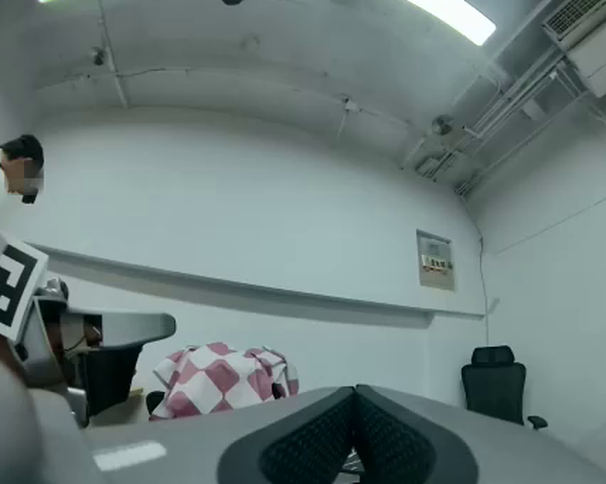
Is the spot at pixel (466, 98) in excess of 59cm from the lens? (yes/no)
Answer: yes
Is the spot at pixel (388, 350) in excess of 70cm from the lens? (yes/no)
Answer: yes
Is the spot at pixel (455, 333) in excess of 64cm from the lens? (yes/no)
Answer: yes
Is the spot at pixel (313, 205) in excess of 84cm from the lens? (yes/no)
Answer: yes
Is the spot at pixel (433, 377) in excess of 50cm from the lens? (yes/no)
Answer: yes
